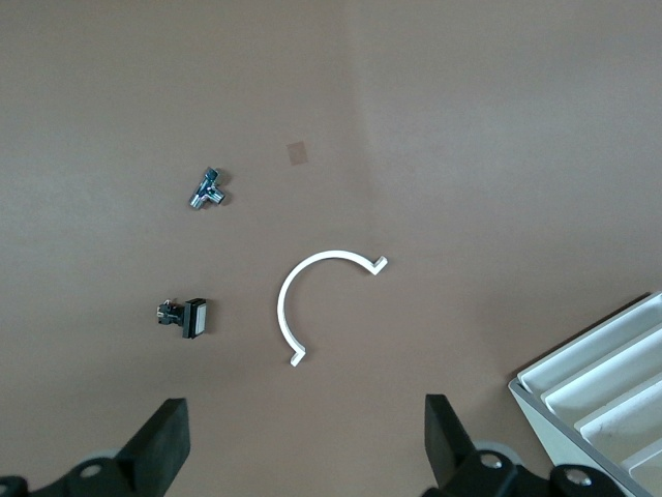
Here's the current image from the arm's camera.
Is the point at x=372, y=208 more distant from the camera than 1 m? No.
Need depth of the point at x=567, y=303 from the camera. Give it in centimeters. Approximately 59.5 cm.
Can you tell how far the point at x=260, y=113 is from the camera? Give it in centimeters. Approximately 55.0 cm.
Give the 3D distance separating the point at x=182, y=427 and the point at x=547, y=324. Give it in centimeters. Approximately 58.7 cm.
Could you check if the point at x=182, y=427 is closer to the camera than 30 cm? Yes.
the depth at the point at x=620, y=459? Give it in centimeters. Approximately 41.9 cm.
